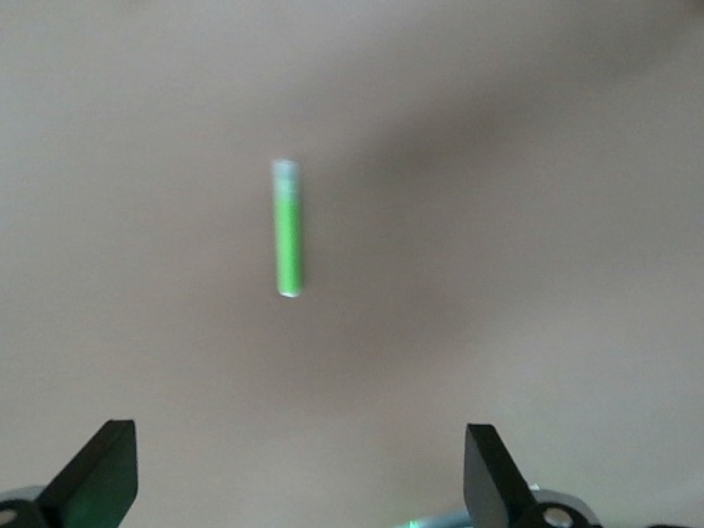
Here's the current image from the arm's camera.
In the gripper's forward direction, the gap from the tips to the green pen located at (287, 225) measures 33.4 centimeters.
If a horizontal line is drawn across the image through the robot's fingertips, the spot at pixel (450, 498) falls below it.
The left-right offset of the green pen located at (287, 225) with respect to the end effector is 3.6 centimeters to the left.
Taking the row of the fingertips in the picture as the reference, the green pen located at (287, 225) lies above it.
